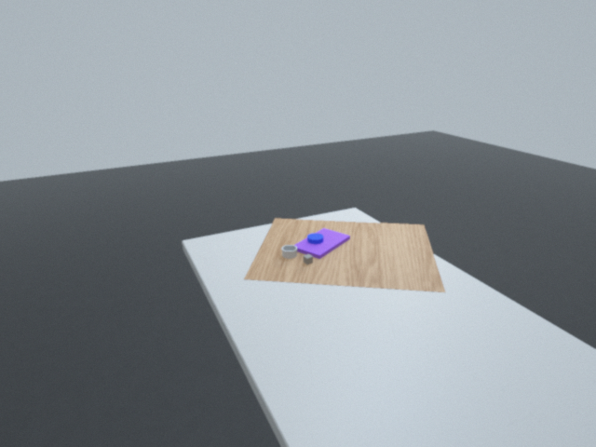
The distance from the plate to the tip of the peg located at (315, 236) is 13mm.
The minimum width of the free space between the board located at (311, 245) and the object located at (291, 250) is 9mm.
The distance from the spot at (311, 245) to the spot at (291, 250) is 71mm.
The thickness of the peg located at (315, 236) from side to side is 43mm.
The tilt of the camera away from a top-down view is 67 degrees.
